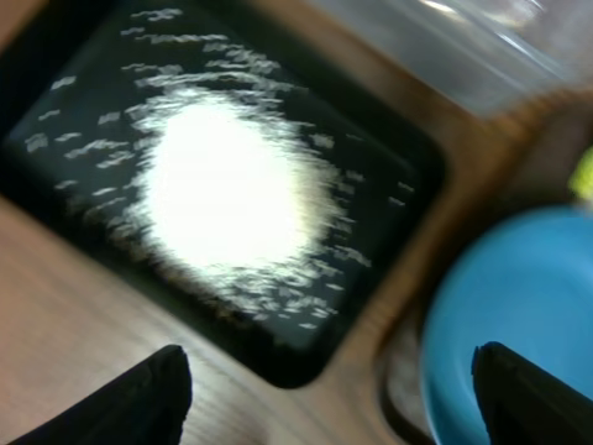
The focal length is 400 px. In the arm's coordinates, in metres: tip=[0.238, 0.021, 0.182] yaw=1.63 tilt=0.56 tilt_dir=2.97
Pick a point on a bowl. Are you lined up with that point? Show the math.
Bowl: at (573, 323)
Where the gripper would land: (288, 294)
Offset right in the picture ~ 0.217 m
Offset up in the picture ~ -0.021 m
Picture right, in the arm's axes = (cos(yaw), sin(yaw)) = (cos(1.63), sin(1.63)) = (-0.059, 0.998)
Picture up, in the arm's axes = (-sin(yaw), cos(yaw)) = (-0.998, -0.059)
Move = offset right * picture right + offset up * picture up = 0.217 * (-0.059, 0.998) + (-0.021) * (-0.998, -0.059) = (0.008, 0.218) m
Target = tip + move = (0.238, 0.021) + (0.008, 0.218) = (0.246, 0.239) m
Distance to move = sqrt(0.008**2 + 0.218**2) = 0.218 m
Lined up (within 0.02 m)? 0.218 >= 0.02, so no
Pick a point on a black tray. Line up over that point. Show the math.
Black tray: at (5, 111)
Where the gripper would land: (288, 294)
Offset right in the picture ~ -0.189 m
Offset up in the picture ~ 0.118 m
Picture right, in the arm's axes = (cos(yaw), sin(yaw)) = (cos(1.63), sin(1.63)) = (-0.059, 0.998)
Picture up, in the arm's axes = (-sin(yaw), cos(yaw)) = (-0.998, -0.059)
Move = offset right * picture right + offset up * picture up = -0.189 * (-0.059, 0.998) + 0.118 * (-0.998, -0.059) = (-0.107, -0.196) m
Target = tip + move = (0.238, 0.021) + (-0.107, -0.196) = (0.131, -0.175) m
Distance to move = sqrt((-0.107)**2 + (-0.196)**2) = 0.223 m
Lined up to begin with (within 0.02 m)? 0.223 >= 0.02, so no
